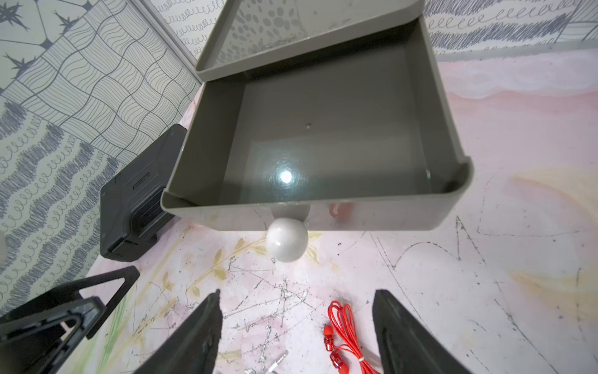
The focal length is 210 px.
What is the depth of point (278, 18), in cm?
20.6
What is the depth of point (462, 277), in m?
0.235
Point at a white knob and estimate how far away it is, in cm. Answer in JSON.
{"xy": [287, 239], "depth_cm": 13.3}
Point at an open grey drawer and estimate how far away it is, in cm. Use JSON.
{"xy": [388, 212], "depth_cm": 11.5}
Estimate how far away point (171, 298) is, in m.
0.360
